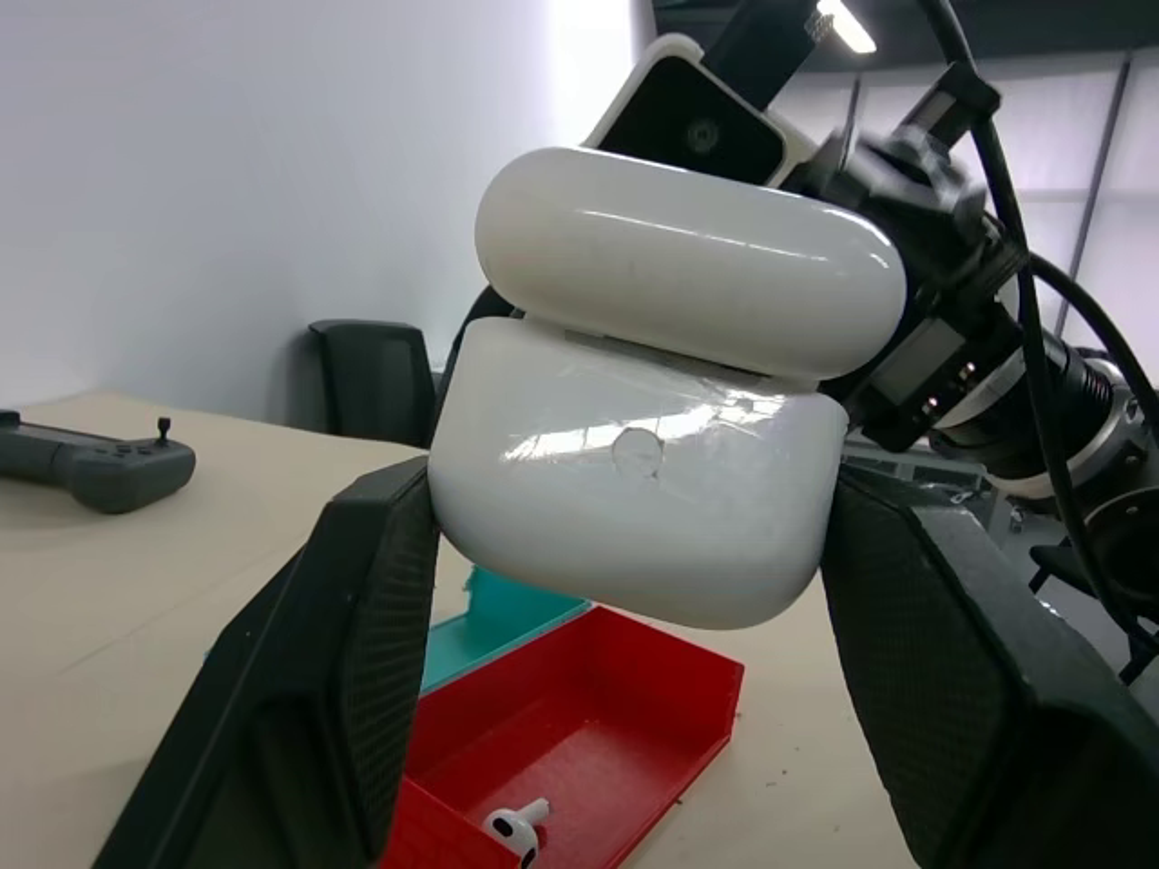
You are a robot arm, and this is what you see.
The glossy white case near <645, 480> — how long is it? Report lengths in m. About 0.049 m.
